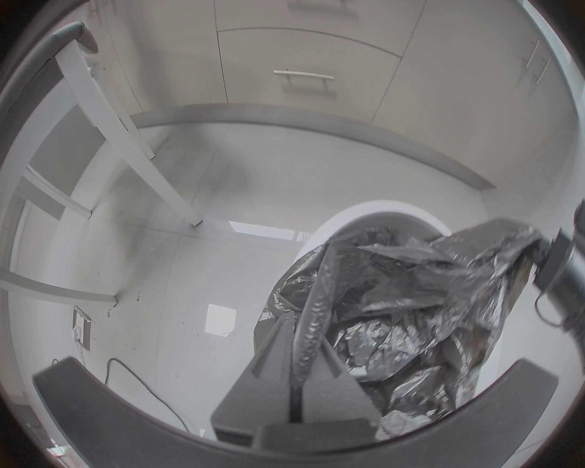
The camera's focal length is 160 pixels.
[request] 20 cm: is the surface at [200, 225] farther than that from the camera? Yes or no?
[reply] yes
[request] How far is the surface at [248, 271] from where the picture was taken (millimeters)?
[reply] 354 mm
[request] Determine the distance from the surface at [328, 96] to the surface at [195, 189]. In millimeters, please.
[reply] 460 mm
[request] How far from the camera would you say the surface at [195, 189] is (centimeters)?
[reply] 41.5 cm
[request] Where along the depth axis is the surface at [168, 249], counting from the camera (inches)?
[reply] 13.8 in
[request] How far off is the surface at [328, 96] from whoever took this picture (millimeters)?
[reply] 370 mm
